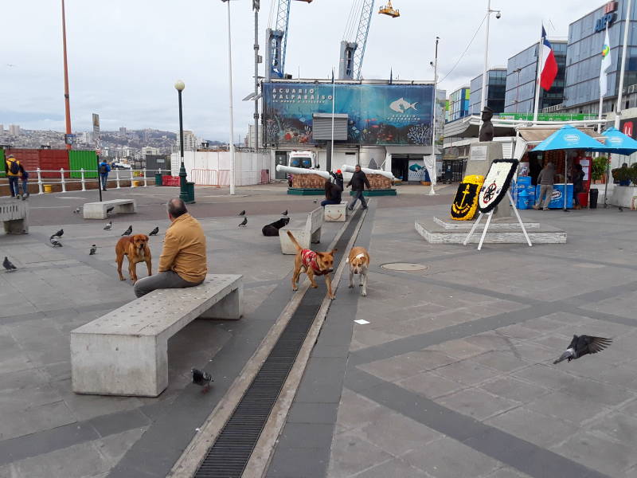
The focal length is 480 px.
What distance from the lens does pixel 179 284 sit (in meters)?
5.50

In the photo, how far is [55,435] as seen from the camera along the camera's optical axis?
11.4 ft

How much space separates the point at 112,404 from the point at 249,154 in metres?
39.0

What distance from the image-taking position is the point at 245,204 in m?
22.4

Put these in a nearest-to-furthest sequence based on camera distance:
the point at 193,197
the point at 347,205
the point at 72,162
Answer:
the point at 347,205, the point at 193,197, the point at 72,162

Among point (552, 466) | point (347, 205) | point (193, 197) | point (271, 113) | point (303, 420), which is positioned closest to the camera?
point (552, 466)

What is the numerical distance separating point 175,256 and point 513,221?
1007cm

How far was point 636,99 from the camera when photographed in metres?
57.2

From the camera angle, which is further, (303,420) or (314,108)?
(314,108)

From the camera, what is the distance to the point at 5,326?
5.72m

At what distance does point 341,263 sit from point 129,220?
9542mm

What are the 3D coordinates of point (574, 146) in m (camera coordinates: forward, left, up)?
(17.03, -9.11, 3.27)

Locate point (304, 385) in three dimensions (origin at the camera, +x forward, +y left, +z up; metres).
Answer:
(4.34, 0.13, -1.32)

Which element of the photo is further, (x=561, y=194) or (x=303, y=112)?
(x=303, y=112)

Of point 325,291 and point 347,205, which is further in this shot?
point 347,205

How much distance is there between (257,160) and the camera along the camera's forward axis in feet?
145

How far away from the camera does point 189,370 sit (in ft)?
15.4

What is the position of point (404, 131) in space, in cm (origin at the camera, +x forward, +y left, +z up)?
(5091, -911, 1148)

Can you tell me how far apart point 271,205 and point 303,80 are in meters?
32.9

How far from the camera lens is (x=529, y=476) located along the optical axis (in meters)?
2.99

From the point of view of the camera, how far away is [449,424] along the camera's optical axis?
142 inches

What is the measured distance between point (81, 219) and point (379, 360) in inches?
567

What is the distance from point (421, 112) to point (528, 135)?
102ft
